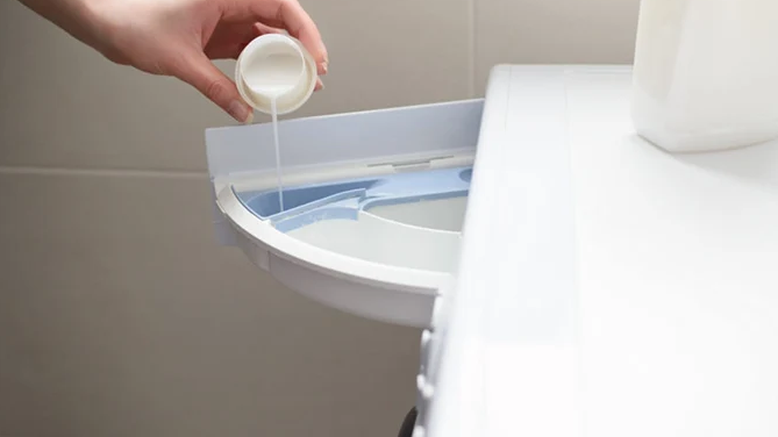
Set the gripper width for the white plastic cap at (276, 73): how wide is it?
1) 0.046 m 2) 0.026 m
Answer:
1)
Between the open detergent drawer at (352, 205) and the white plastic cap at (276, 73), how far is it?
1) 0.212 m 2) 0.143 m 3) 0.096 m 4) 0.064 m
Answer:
3)
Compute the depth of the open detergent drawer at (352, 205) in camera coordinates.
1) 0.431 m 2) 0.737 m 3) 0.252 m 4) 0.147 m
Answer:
2)
